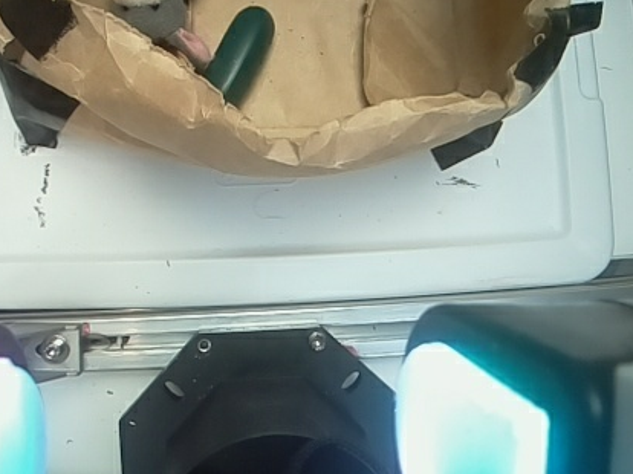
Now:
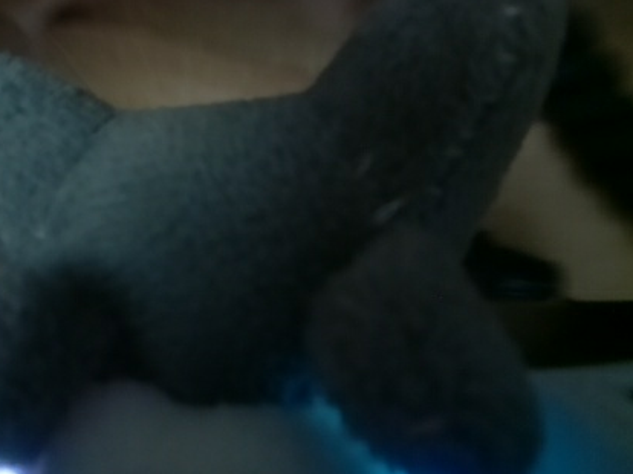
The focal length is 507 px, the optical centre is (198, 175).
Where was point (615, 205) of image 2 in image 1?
out of view
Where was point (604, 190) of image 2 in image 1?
out of view
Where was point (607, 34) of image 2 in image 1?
out of view
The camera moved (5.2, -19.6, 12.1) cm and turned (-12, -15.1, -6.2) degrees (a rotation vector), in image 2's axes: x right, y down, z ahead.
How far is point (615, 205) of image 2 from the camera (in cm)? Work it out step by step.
In image 1: out of view, so can't triangulate
Depth by eye: about 10.9 cm
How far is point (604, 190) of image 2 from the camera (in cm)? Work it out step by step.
In image 1: out of view, so can't triangulate
Depth by eye: about 10.8 cm
